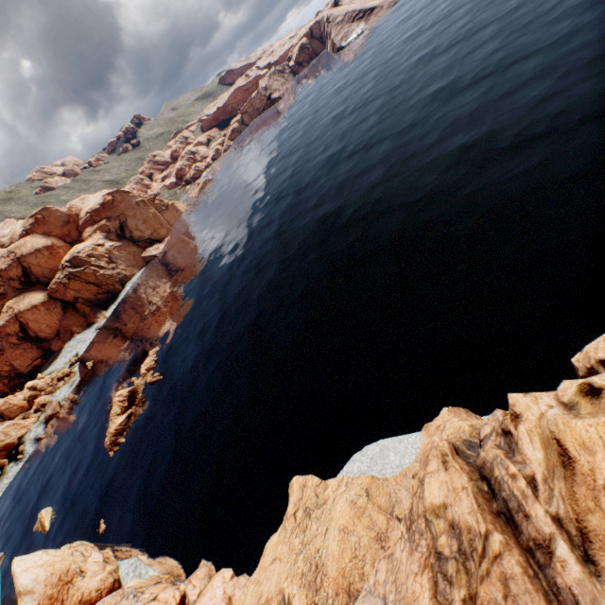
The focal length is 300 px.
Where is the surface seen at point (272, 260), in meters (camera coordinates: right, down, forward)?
(-4.77, -6.74, 48.44)

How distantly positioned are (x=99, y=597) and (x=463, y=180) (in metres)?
52.9

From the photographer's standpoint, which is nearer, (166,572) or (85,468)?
(166,572)

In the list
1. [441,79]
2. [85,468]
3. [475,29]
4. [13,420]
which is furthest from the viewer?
[13,420]

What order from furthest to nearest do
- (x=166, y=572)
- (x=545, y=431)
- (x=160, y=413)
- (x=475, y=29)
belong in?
(x=475, y=29), (x=160, y=413), (x=166, y=572), (x=545, y=431)

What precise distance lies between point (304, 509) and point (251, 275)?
35.5 metres

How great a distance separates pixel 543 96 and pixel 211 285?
53401 millimetres

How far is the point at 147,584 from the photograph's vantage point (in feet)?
74.7

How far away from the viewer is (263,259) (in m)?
50.5

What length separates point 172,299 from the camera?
210ft

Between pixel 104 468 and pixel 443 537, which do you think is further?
pixel 104 468

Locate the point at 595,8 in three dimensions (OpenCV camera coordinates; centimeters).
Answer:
(3669, -3681, 3794)

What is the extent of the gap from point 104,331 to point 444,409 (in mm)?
84717

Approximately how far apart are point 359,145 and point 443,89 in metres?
14.9

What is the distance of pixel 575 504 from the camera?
22.2 feet

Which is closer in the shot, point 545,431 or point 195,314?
point 545,431

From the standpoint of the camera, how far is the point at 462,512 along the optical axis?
352 inches

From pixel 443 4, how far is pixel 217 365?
323 feet

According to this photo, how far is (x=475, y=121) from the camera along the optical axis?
38656 millimetres

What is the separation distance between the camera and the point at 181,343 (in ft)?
164

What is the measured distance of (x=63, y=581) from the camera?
25.0 meters

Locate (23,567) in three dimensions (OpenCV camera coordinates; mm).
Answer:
(-23288, 22106, 25219)

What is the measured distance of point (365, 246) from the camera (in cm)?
3697
